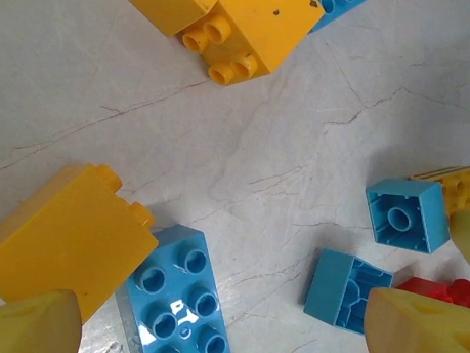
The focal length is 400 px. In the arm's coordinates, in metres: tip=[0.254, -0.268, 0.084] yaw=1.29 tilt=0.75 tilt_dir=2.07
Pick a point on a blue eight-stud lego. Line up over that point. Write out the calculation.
Blue eight-stud lego: at (173, 307)
Where the gripper would land: (147, 274)
Error right in the image ≈ 0.011 m
Error up in the image ≈ -0.013 m
Image right, in the arm's axes = (cos(yaw), sin(yaw)) = (cos(1.29), sin(1.29)) = (0.277, 0.961)
Image up, in the arm's axes = (-sin(yaw), cos(yaw)) = (-0.961, 0.277)
Move = error right · image right + error up · image up = 0.011 · (0.277, 0.961) + (-0.013) · (-0.961, 0.277) = (0.016, 0.007) m
New position = tip + move = (0.254, -0.268) + (0.016, 0.007) = (0.270, -0.261) m
Distance to move = √(0.016² + 0.007²) = 0.017 m
Lined up to begin with (within 0.02 m)? 0.017 < 0.02, so yes
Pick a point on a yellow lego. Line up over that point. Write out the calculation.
Yellow lego: at (66, 240)
Where the gripper would land: (147, 274)
Error right in the image ≈ -0.027 m
Error up in the image ≈ 0.015 m
Image right, in the arm's axes = (cos(yaw), sin(yaw)) = (cos(1.29), sin(1.29)) = (0.277, 0.961)
Image up, in the arm's axes = (-sin(yaw), cos(yaw)) = (-0.961, 0.277)
Move = error right · image right + error up · image up = -0.027 · (0.277, 0.961) + 0.015 · (-0.961, 0.277) = (-0.022, -0.022) m
New position = tip + move = (0.254, -0.268) + (-0.022, -0.022) = (0.232, -0.290) m
Distance to move = √((-0.022)² + (-0.022)²) = 0.031 m
Lined up to begin with (within 0.02 m)? 0.031 ≥ 0.02, so no
